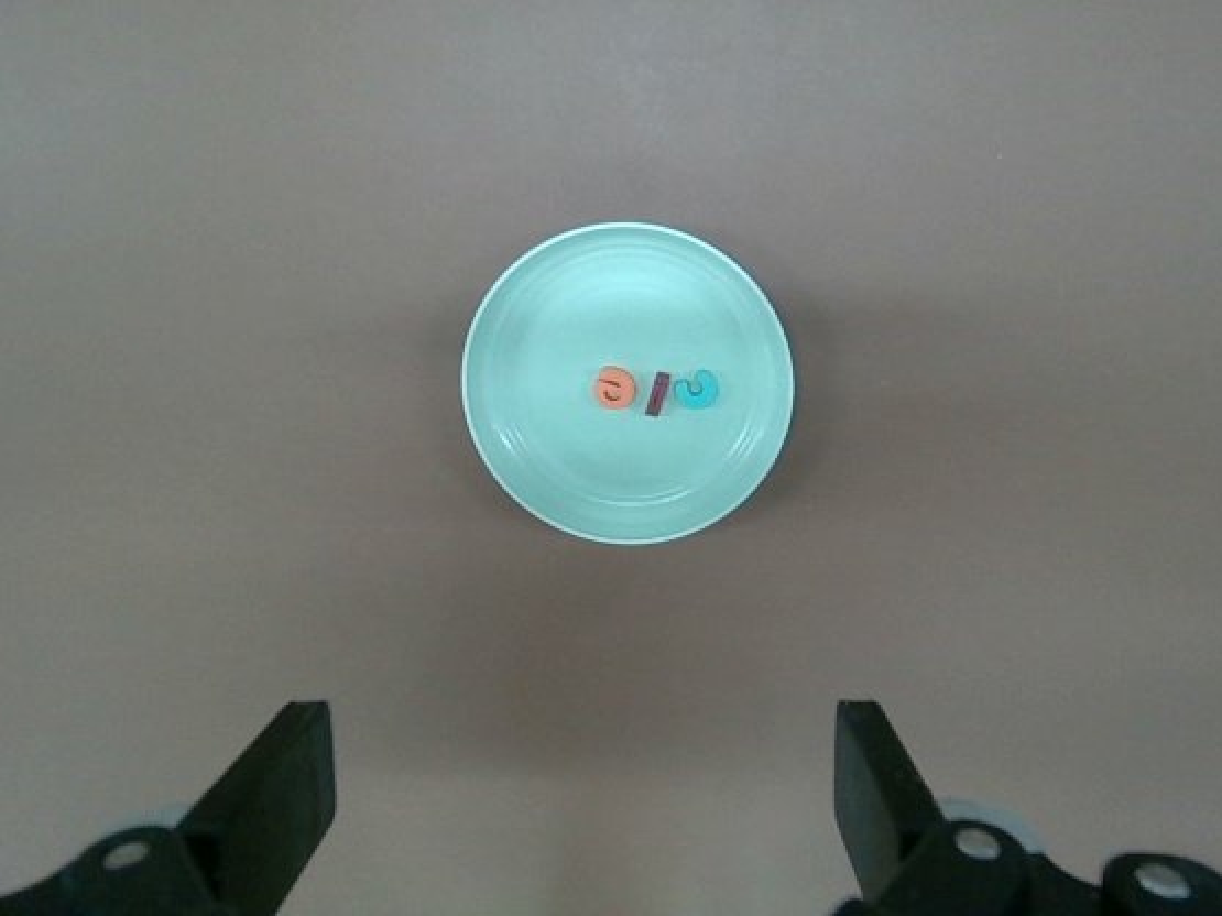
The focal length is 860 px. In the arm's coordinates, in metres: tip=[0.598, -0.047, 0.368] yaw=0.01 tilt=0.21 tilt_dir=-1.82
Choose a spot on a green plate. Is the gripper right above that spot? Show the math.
Green plate: at (641, 298)
Where the gripper would land: (654, 326)
Offset right in the picture: about -0.008 m
Offset up in the picture: about 0.017 m
Picture right, in the arm's axes = (cos(yaw), sin(yaw)) = (cos(0.01), sin(0.01)) = (1.000, 0.010)
Picture up, in the arm's axes = (-sin(yaw), cos(yaw)) = (-0.010, 1.000)
Move = offset right * picture right + offset up * picture up = -0.008 * (1.000, 0.010) + 0.017 * (-0.010, 1.000) = (-0.008, 0.017) m
Target = tip + move = (0.598, -0.047) + (-0.008, 0.017) = (0.590, -0.030) m
Distance to move = sqrt((-0.008)^2 + 0.017^2) = 0.019 m
Lined up (within 0.02 m)? 0.019 < 0.02, so yes
